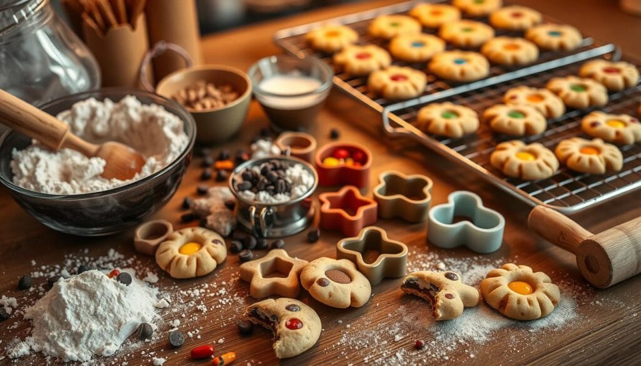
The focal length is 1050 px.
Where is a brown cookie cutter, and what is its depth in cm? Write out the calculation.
Location: (375, 254)
Edge pixels: (338, 241), (406, 266)
Size in pixels = √((406 - 338)² + (266 - 241)²) = 72 px
Actual size ≈ 5.9 cm
Depth = focal length × actual size / size in pixels = 1050 × 5.9 / 72 = 86.0 cm
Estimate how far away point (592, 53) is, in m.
1.116
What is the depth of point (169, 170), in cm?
86.3
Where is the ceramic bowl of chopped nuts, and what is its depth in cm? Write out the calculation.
Location: (211, 99)
Edge pixels: (169, 74), (244, 119)
Size in pixels = √((244 - 169)² + (119 - 74)²) = 87 px
Actual size ≈ 8.4 cm
Depth = focal length × actual size / size in pixels = 1050 × 8.4 / 87 = 101.4 cm
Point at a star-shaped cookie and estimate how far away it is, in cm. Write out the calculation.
Location: (273, 275)
Edge pixels: (240, 278), (302, 269)
Size in pixels = √((302 - 240)² + (278 - 269)²) = 63 px
Actual size ≈ 5.0 cm
Depth = focal length × actual size / size in pixels = 1050 × 5.0 / 63 = 83.3 cm
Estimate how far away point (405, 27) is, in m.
1.161
